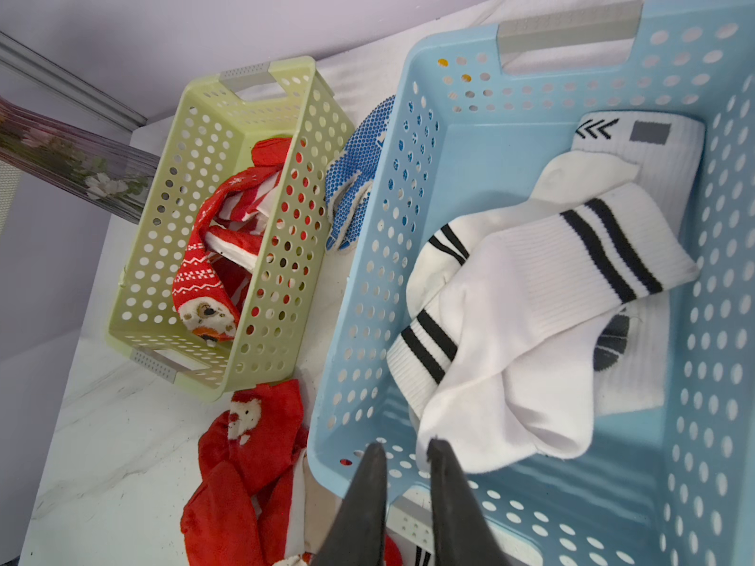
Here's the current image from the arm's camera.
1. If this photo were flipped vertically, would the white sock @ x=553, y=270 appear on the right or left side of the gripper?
Right
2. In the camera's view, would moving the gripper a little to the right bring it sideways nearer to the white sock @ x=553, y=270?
Yes
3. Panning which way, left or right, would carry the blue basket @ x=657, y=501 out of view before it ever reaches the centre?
Left
